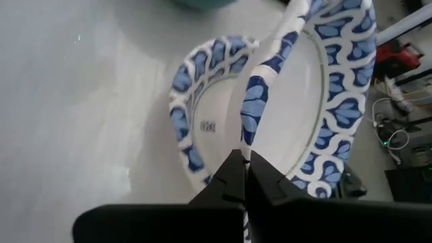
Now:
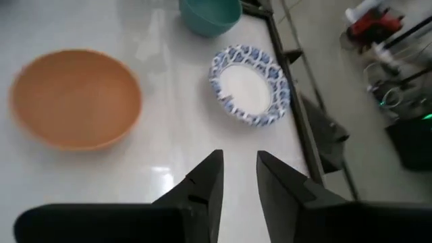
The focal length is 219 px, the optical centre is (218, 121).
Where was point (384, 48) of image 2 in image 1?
[395, 84]
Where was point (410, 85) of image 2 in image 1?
[417, 128]
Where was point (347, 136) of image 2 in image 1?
[363, 191]
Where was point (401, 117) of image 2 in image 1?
[403, 162]
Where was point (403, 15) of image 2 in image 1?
[422, 54]
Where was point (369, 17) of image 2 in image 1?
[387, 49]
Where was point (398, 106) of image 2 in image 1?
[402, 150]
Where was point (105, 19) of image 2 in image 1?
out of view
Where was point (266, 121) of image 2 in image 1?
hidden
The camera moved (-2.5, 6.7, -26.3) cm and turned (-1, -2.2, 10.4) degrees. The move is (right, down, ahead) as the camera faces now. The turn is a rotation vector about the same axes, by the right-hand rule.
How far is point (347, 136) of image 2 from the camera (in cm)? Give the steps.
Match in image 1: (363, 191)
Lens distortion: small
Without the rotation = (363, 191) rotated by (1, 2.2, -10.4) degrees = (385, 160)
Disparity in x = 385 − 347 = 38 px
Pixels from centre = 385 − 218 = 167 px
Depth = (focal length × move right − pixels from centre × move ahead) ÷ disparity = (219 × (-2.5) − 167 × (-26.3)) ÷ 38 = (-547.5 − (-4392.1)) ÷ 38 = 3844.6 ÷ 38 = 101.2 cm
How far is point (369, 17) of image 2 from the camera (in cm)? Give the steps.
Match in image 1: (387, 49)
Lens distortion: small
Without the rotation = (387, 49) rotated by (1, 2.2, -10.4) degrees = (385, 11)
Disparity in x = 385 − 369 = 16 px
Pixels from centre = 385 − 218 = 167 px
Depth = (focal length × move right − pixels from centre × move ahead) ÷ disparity = (219 × (-2.5) − 167 × (-26.3)) ÷ 16 = (-547.5 − (-4392.1)) ÷ 16 = 3844.6 ÷ 16 = 240.3 cm
